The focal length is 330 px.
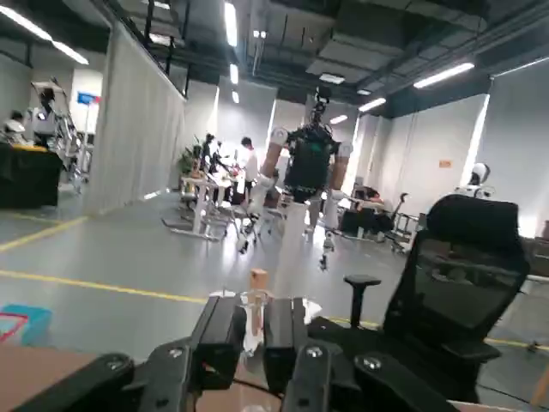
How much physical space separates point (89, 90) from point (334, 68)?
4856 millimetres

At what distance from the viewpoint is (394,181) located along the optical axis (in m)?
7.104

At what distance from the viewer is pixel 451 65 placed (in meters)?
4.334

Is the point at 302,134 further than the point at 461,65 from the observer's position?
No

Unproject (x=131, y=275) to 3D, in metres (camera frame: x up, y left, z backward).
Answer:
(-0.557, 1.221, -2.773)

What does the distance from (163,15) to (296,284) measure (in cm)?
541.7

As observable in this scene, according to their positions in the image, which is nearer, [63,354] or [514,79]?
[63,354]

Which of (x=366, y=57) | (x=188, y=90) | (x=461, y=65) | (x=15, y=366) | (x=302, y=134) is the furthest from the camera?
(x=188, y=90)

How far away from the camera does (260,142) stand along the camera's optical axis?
267.68 inches

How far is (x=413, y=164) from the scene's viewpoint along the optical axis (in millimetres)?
6775

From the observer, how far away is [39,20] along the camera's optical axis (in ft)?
19.707

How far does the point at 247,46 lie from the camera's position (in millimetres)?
6849

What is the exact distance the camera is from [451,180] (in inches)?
237.89

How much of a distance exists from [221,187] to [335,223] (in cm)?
251.0

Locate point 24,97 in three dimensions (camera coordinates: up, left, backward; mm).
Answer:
(2106, 4746, -6178)

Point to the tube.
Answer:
[255, 312]

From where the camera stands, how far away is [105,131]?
4.344 m

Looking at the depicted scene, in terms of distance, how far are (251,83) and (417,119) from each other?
11.508 ft
